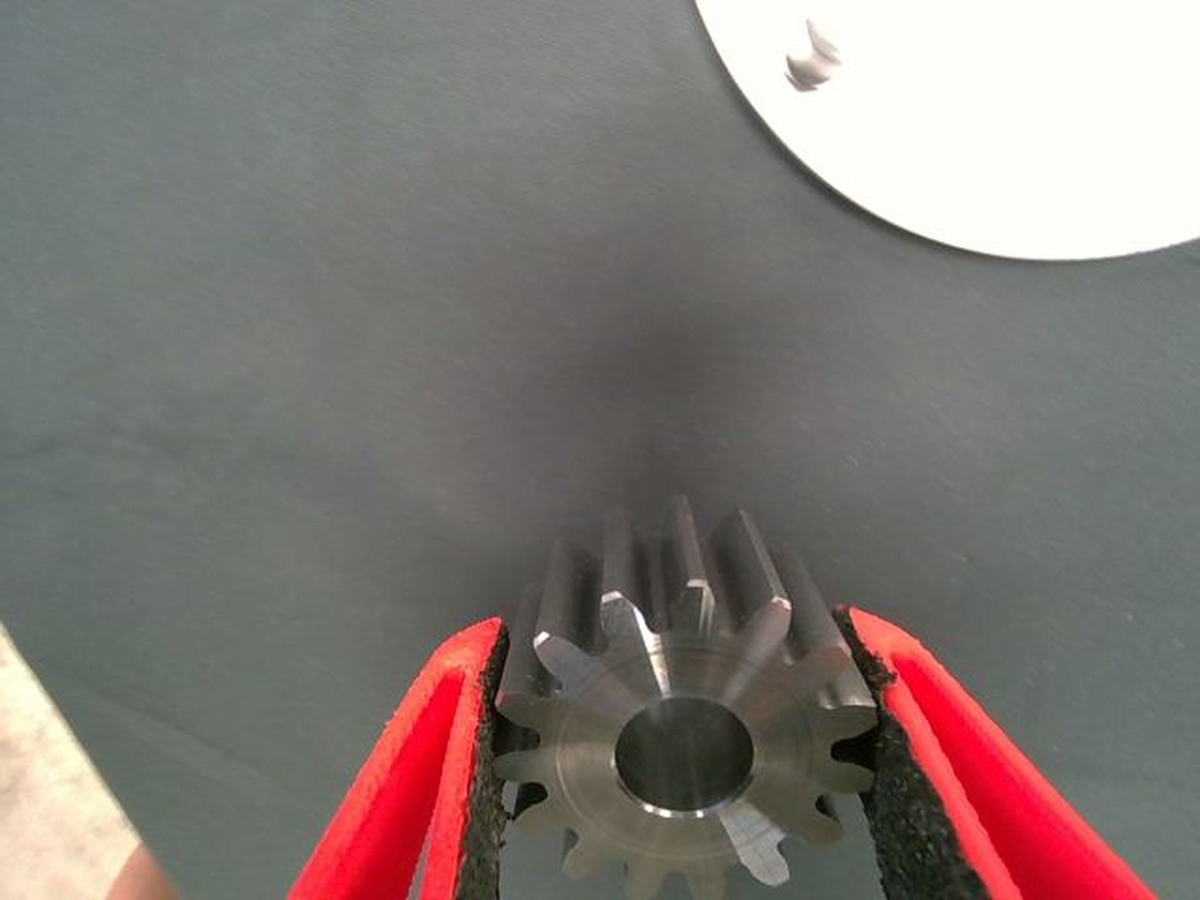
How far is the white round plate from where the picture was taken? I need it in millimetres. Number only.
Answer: 114
